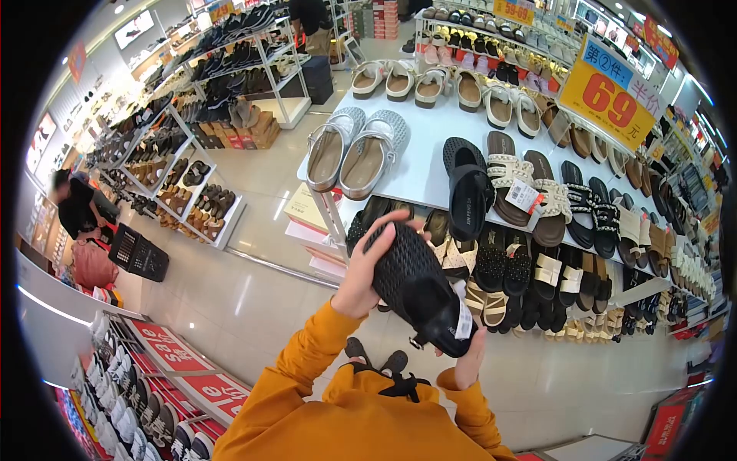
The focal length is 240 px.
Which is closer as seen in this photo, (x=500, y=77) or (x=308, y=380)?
(x=308, y=380)

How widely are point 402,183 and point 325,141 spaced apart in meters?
0.195

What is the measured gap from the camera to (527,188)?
0.353m

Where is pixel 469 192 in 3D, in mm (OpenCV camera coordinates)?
(164, -87, 393)

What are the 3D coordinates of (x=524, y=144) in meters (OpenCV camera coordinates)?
(0.373, -0.244, 0.476)

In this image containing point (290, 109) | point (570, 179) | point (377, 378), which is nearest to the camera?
point (570, 179)

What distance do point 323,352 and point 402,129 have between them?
445 mm

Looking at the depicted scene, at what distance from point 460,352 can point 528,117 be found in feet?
2.081

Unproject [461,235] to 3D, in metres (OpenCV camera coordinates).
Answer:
(0.133, -0.009, 0.356)

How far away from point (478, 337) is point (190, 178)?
1.903 metres

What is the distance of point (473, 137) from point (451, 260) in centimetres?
33.8

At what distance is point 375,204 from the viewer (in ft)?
2.417

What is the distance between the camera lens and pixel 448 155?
0.410 metres

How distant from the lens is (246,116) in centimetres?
179.7

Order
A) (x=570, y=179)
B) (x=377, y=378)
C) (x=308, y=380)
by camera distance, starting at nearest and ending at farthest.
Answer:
(x=308, y=380)
(x=570, y=179)
(x=377, y=378)

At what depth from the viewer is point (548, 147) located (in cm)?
47.7

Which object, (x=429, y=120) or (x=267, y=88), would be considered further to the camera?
(x=267, y=88)

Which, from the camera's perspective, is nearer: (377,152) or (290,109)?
(377,152)

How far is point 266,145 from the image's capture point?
6.888ft

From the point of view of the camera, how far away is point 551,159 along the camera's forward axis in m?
0.460

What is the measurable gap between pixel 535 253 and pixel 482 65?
1.389 metres

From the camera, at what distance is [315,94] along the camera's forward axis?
96.65 inches

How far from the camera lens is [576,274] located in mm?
571
